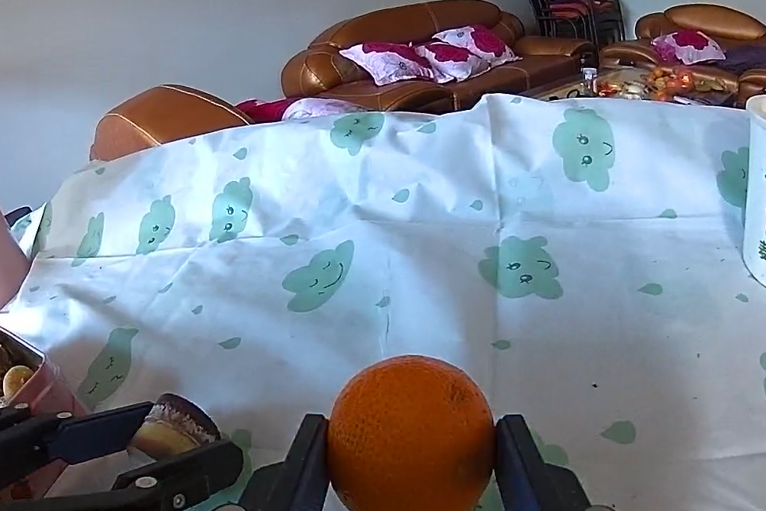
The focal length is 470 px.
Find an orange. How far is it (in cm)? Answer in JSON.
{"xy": [410, 426], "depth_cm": 10.3}
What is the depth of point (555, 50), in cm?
289.5
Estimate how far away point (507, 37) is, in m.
3.020
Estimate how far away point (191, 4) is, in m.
1.944
